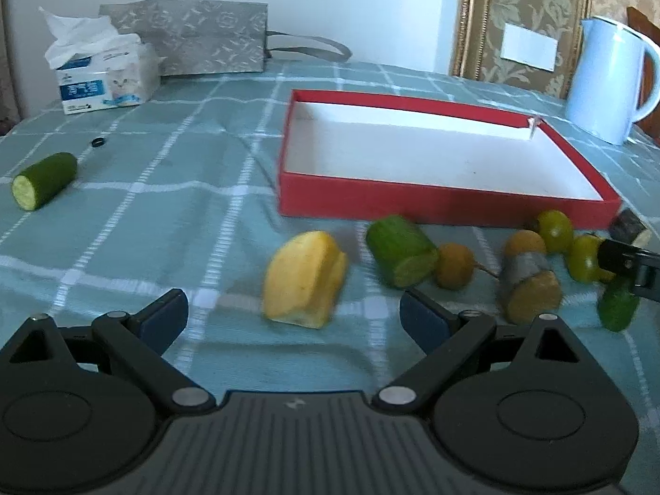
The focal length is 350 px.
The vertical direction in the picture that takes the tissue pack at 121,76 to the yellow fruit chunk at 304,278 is down.
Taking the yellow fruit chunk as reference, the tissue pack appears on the left side in the photo.
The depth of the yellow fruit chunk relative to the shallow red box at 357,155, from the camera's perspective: closer.
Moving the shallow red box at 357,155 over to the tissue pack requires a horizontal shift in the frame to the left.
